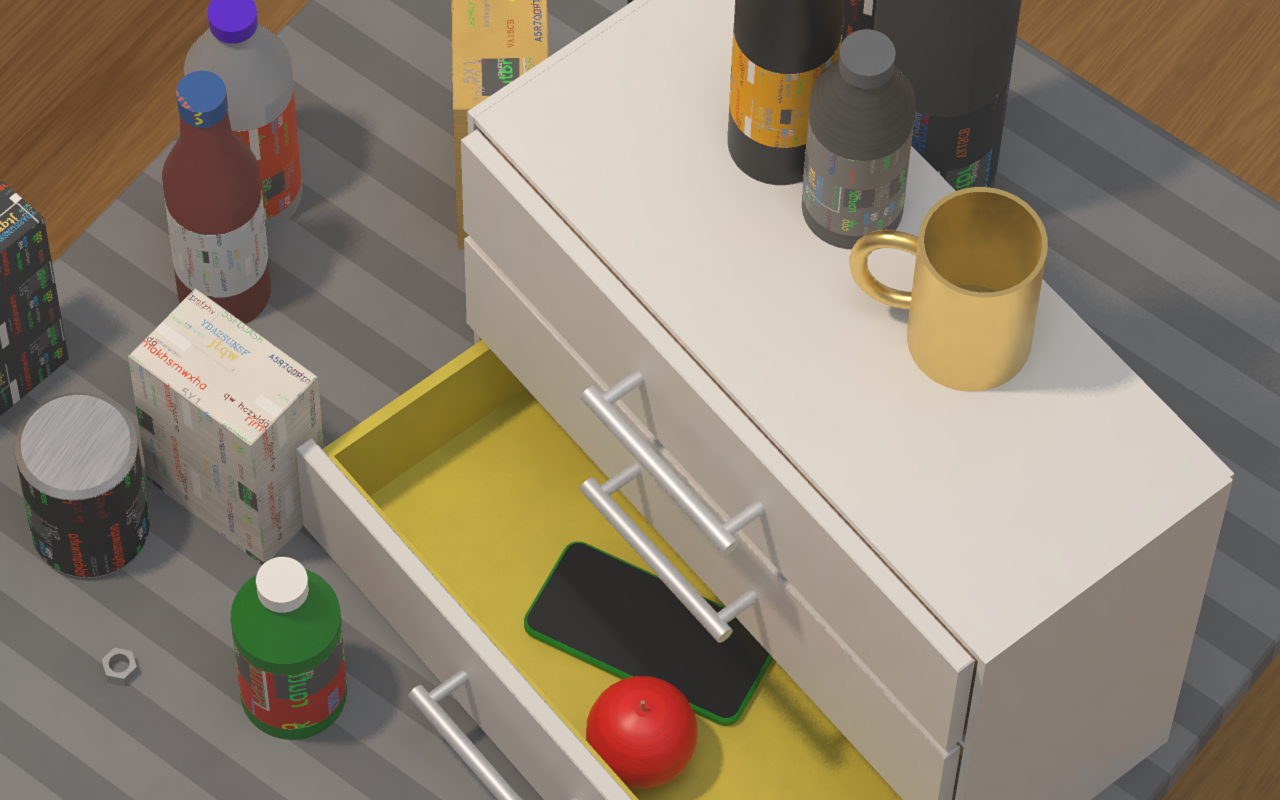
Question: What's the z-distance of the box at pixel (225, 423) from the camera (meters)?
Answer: 2.91 meters

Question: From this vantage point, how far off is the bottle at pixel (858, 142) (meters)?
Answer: 2.67 meters

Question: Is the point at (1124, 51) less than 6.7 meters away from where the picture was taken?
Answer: Yep

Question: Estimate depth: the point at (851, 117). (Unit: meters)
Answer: 2.67 meters

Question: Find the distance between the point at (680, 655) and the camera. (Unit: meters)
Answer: 3.00 meters

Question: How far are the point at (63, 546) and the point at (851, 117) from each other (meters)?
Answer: 0.62 meters

